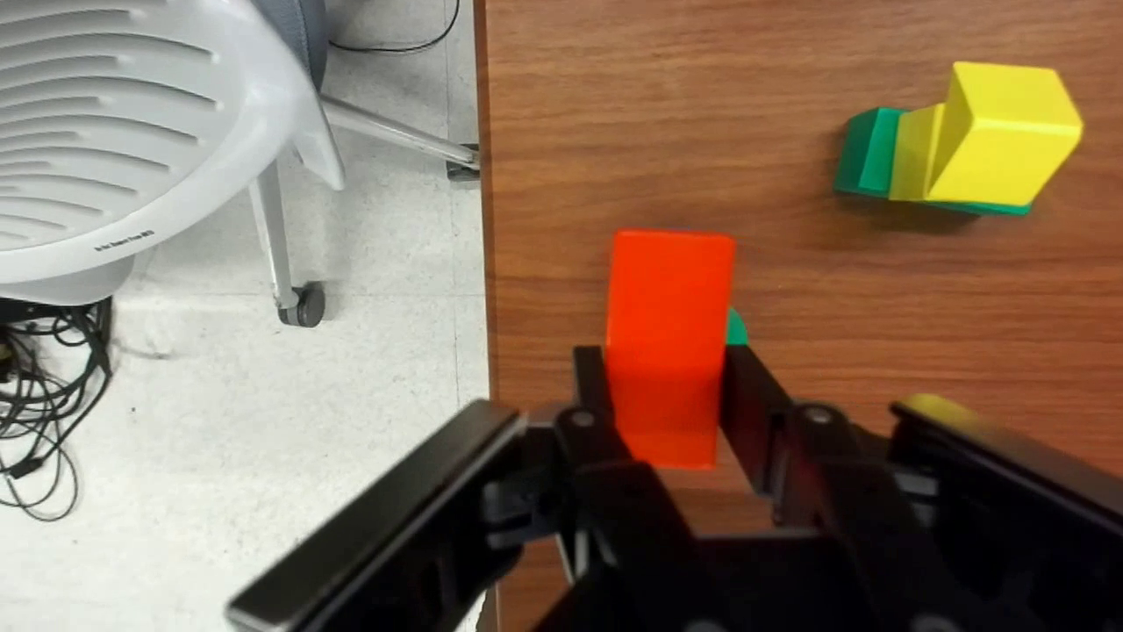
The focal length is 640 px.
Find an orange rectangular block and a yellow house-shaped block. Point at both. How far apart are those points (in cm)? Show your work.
Orange rectangular block: pixel (672, 298), depth ≈ 15.8 cm
Yellow house-shaped block: pixel (1009, 140), depth ≈ 17.6 cm
Offset across the image ≈ 10.5 cm
Depth offset = 17.6 - 15.8 = 1.8 cm
Distance = sqrt(offset across the image^2 + depth offset^2) = sqrt(10.5^2 + 1.8^2) = 10.7 cm
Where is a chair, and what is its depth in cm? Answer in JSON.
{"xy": [185, 131], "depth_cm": 48.2}
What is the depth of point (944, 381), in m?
0.263
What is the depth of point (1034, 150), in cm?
17.7
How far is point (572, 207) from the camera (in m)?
0.265
